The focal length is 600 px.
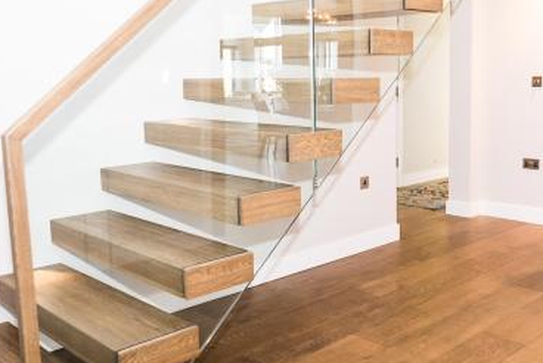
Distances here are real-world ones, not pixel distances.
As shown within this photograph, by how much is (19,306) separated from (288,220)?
1103 millimetres

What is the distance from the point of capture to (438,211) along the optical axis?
17.2 feet

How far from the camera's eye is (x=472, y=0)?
479 centimetres

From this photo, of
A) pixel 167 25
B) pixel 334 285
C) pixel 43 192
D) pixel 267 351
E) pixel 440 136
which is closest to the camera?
pixel 43 192

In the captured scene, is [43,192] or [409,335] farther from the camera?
[409,335]

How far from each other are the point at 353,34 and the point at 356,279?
5.06 ft

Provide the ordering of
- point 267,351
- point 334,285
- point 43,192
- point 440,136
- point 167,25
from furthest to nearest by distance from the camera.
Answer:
point 440,136, point 334,285, point 267,351, point 167,25, point 43,192

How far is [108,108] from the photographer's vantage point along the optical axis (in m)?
2.14

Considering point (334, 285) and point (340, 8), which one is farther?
point (334, 285)

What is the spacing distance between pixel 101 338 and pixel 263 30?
133cm

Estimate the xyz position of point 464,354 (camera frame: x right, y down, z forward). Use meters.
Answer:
(0.84, 0.76, 2.60)

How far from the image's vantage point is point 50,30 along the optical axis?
2.73m

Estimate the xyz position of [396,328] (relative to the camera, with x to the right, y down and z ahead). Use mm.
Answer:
(608, 714, 2916)

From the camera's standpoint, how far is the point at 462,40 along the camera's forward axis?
4883 mm

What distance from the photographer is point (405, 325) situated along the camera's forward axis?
2.94 meters

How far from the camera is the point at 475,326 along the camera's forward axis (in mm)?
2879

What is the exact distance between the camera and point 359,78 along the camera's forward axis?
278 cm

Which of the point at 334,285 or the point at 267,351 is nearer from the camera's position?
the point at 267,351

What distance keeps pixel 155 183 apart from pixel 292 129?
23.1 inches

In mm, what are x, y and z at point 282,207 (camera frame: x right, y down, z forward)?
(46, 98, 2339)

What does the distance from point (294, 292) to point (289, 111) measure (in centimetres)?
132

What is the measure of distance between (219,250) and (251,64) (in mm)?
799

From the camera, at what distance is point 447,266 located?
3.78 meters
